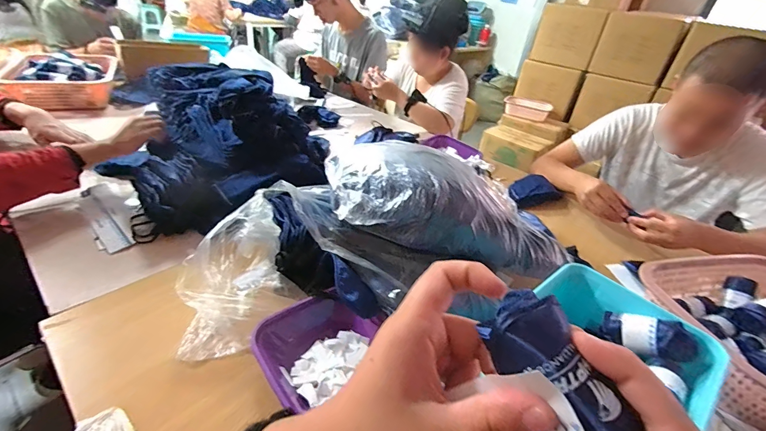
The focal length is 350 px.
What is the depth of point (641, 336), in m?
0.408
